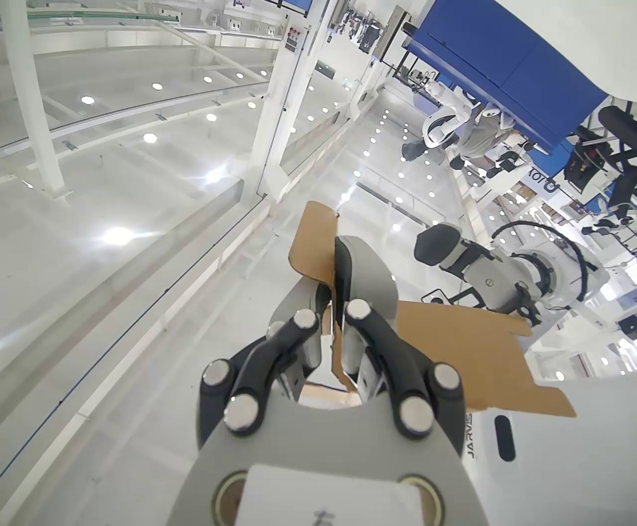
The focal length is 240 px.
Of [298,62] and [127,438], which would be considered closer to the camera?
[127,438]

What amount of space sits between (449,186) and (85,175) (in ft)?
25.901

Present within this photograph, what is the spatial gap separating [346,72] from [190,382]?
743.3 centimetres

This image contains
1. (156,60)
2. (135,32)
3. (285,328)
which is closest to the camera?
(285,328)

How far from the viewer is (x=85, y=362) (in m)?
2.351

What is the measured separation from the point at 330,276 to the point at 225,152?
5.476 metres

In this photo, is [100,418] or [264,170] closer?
[100,418]

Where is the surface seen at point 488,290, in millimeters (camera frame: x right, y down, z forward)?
(183, 47, 261)

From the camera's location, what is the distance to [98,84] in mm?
3773

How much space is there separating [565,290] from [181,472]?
3.681 m

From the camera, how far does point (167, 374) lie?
2783 mm

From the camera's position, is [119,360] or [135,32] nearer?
[119,360]

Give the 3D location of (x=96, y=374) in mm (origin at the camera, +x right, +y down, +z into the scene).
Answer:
(-2511, 1400, 2321)

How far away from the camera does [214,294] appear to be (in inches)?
139.28

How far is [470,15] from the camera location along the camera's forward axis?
61.9 cm

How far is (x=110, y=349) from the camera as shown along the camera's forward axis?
99.14 inches

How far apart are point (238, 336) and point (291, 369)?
363.4cm

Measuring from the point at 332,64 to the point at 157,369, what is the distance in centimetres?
751.0

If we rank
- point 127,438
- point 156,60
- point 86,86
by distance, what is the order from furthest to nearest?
point 156,60
point 86,86
point 127,438

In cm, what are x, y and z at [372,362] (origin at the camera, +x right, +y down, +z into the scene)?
(1.6, 3.8, 7.7)

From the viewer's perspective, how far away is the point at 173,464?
7.628ft

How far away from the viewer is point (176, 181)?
399.5 centimetres

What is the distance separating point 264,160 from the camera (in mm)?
4965
